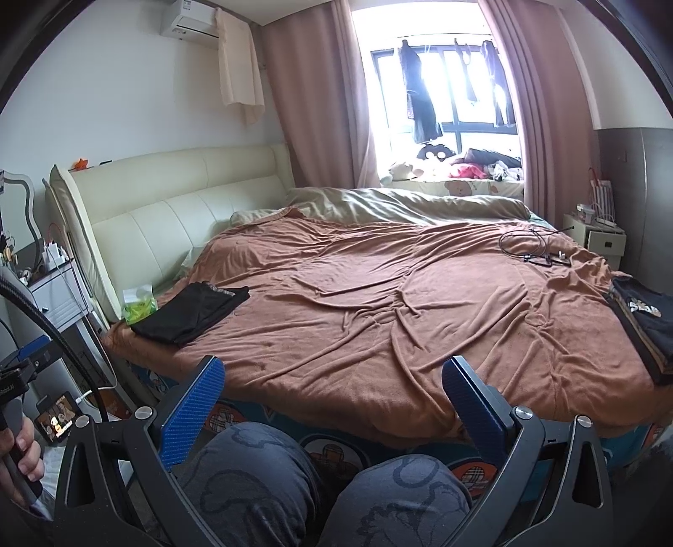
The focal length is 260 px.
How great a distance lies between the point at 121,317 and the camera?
0.753m

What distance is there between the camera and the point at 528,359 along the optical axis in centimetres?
33.9

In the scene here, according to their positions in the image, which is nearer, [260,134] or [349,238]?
[349,238]

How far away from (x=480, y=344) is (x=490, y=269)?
0.401 metres

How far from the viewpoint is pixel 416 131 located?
6.237 feet

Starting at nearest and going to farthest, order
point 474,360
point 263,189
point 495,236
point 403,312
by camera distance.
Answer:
point 474,360 < point 403,312 < point 495,236 < point 263,189

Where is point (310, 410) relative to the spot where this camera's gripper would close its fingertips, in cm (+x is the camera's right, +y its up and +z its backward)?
(-4.3, -16.6, -27.2)

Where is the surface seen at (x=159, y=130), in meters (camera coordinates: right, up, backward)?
(-1.016, 0.897, -1.071)

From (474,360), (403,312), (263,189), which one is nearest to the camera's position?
(474,360)

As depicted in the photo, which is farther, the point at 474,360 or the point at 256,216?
the point at 256,216

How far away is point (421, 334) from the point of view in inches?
19.05

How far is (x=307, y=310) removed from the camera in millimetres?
668

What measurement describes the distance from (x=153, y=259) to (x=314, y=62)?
1.876 m

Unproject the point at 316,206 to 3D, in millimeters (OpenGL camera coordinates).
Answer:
(-117, 487, -1569)

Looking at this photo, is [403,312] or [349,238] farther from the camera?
[349,238]

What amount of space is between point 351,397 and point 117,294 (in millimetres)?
989

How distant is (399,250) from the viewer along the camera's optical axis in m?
1.023

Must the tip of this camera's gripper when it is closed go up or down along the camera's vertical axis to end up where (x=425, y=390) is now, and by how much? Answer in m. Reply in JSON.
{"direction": "down", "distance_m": 0.115}

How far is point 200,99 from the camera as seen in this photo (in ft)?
4.227

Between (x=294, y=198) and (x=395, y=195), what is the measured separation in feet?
2.161

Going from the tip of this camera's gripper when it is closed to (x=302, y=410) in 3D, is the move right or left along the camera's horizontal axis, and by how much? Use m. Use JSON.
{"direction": "left", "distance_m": 0.058}

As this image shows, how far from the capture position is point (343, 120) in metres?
1.730

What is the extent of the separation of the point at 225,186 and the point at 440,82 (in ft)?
6.602

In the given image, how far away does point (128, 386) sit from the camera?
73.9 cm

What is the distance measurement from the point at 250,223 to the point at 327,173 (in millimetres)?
999

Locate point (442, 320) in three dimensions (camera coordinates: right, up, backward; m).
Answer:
(0.220, -0.070, -0.516)

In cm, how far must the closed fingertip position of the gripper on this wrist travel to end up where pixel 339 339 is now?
40.3
